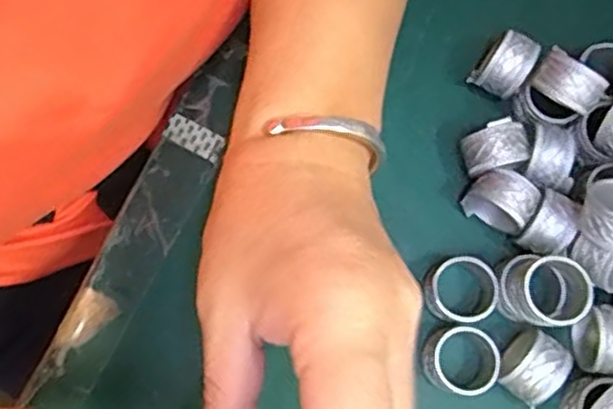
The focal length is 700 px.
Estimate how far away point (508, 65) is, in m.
0.30
